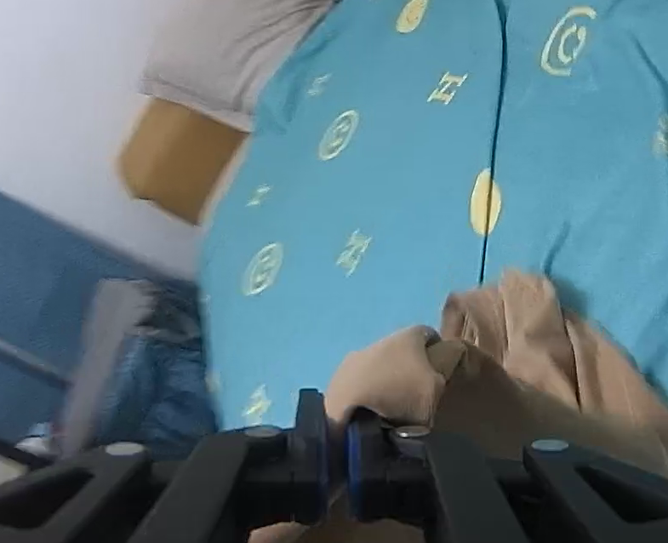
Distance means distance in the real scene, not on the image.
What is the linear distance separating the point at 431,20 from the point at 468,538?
2.558 ft

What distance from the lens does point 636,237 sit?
359 mm

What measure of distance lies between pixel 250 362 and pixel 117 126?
831mm

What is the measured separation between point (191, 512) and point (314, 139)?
2.765ft

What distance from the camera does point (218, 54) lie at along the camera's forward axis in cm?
111.1

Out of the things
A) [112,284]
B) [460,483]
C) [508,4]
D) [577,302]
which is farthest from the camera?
[112,284]

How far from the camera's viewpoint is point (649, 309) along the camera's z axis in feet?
1.052

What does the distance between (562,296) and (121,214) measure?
4.137ft

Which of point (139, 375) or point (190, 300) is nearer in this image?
point (139, 375)

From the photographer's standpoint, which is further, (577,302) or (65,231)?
(65,231)

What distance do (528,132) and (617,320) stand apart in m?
0.219

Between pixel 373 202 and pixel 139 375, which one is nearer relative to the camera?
pixel 373 202

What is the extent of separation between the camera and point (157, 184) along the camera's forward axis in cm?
127.8

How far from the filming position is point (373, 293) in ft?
1.921

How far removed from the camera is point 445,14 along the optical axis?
73.1cm

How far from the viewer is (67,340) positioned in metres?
1.502

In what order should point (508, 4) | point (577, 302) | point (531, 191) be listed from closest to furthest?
point (577, 302) → point (531, 191) → point (508, 4)

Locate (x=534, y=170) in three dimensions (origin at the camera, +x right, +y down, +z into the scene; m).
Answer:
(0.157, -0.078, 0.472)

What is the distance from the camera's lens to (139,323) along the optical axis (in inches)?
47.70

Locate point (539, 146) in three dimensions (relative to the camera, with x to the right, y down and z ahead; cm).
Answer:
(16.6, -10.0, 48.4)

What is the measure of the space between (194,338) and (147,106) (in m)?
0.504

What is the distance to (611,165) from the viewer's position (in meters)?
0.408

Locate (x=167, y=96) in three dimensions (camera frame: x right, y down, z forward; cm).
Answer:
(-33.5, -35.0, 120.8)
